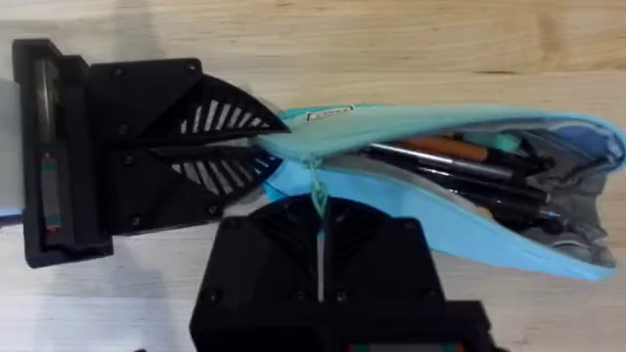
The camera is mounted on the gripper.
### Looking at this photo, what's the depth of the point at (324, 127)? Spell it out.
two hundred five millimetres

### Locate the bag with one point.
(460, 186)

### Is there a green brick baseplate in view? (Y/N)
N

